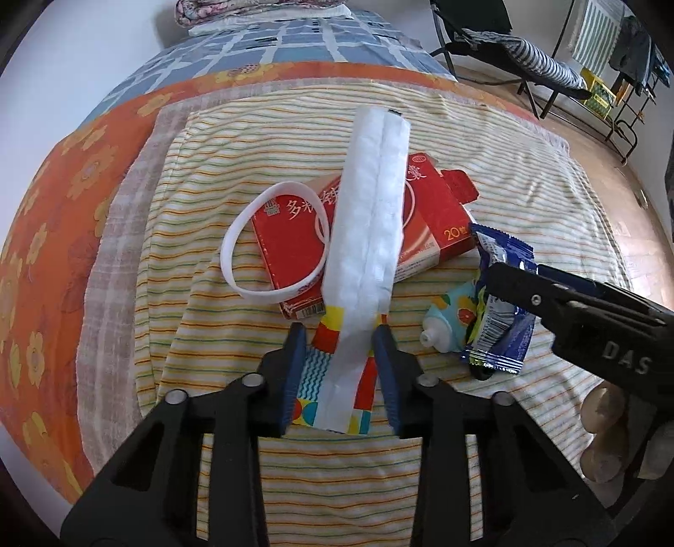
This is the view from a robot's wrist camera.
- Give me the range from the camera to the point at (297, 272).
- About 0.136 meters
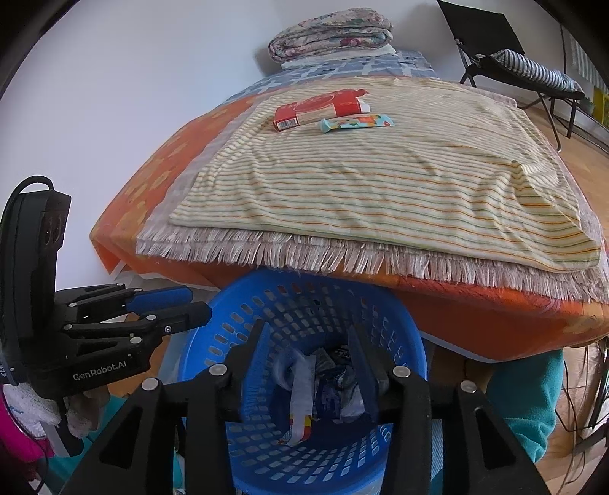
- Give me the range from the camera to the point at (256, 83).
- About 1.048 meters
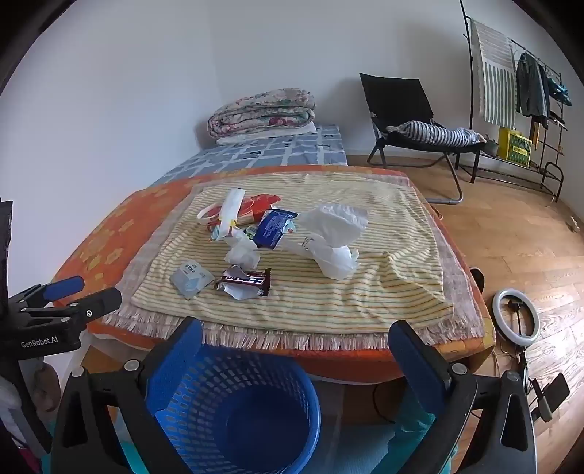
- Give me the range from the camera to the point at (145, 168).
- About 0.949 meters
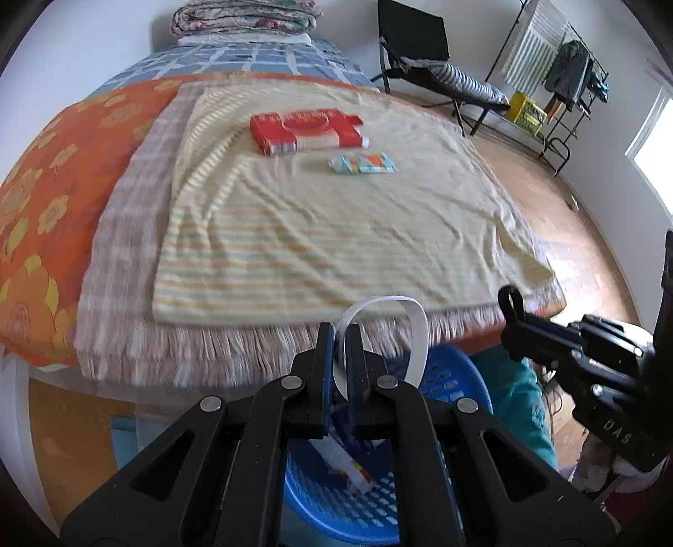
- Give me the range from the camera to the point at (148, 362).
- About 0.144 meters
